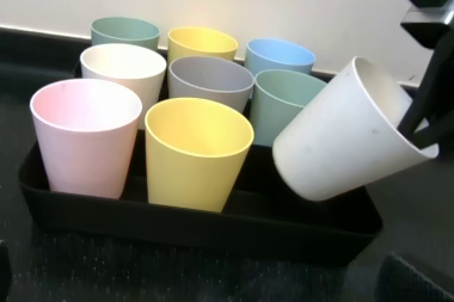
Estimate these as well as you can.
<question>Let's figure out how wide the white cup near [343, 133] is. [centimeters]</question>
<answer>6.8</answer>
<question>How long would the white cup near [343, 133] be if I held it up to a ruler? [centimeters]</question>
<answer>10.4</answer>
